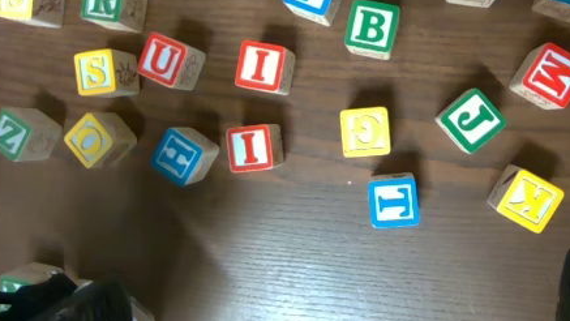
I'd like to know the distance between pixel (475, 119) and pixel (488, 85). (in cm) 4.0 cm
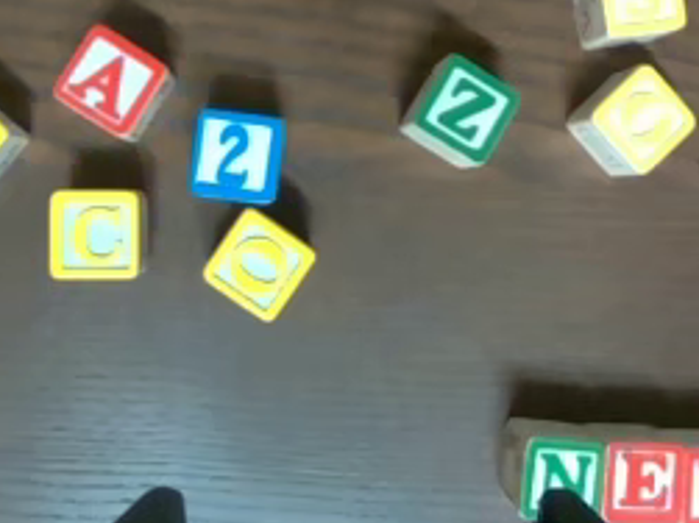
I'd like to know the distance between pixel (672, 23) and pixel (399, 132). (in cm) 10.7 cm
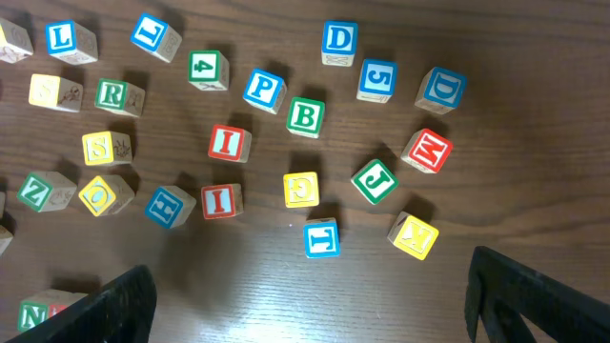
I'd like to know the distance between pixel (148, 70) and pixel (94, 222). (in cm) 17.2 cm
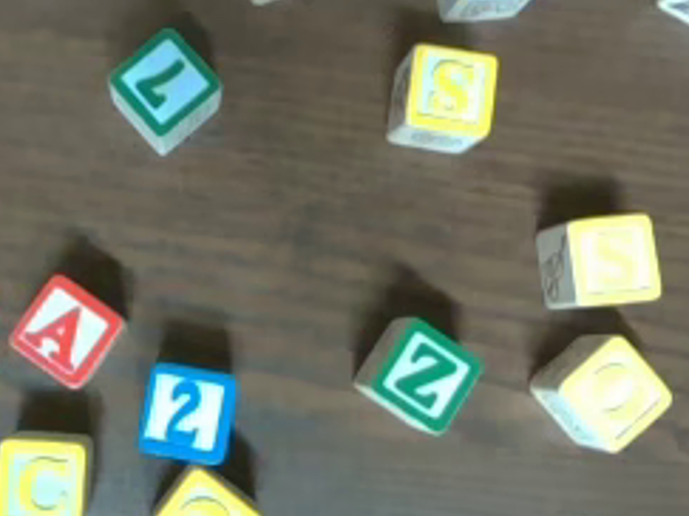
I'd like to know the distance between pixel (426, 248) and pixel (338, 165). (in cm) 4.6 cm
